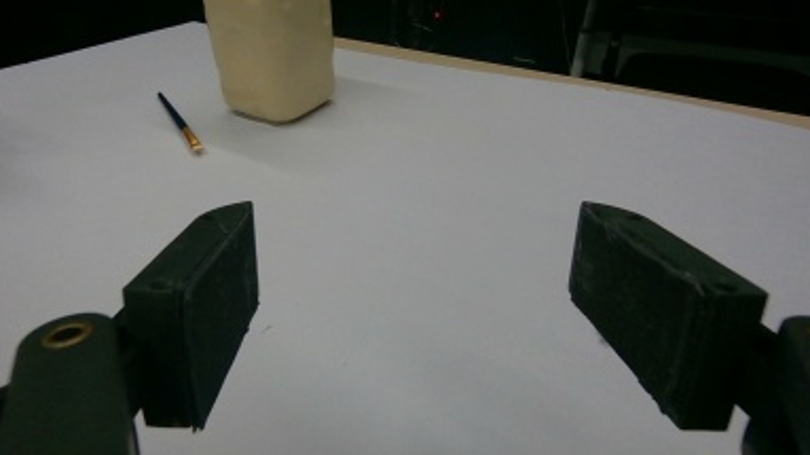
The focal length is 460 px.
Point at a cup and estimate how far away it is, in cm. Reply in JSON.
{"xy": [269, 43], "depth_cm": 34.8}
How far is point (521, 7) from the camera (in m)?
1.752
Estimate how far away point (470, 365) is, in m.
0.194
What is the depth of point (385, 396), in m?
0.183
